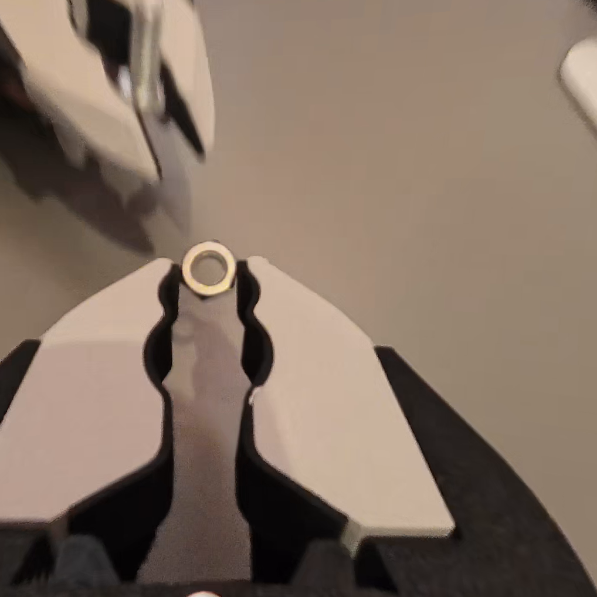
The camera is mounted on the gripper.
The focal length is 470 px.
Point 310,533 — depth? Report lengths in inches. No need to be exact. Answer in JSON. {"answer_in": 3}
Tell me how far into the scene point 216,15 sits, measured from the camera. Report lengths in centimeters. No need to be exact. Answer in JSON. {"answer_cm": 34}
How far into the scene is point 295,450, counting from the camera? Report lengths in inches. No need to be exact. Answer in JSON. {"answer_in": 3}
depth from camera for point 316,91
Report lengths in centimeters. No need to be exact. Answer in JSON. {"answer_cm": 32}
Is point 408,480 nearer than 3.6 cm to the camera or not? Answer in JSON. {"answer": false}
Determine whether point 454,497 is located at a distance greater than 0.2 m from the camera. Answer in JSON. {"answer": false}
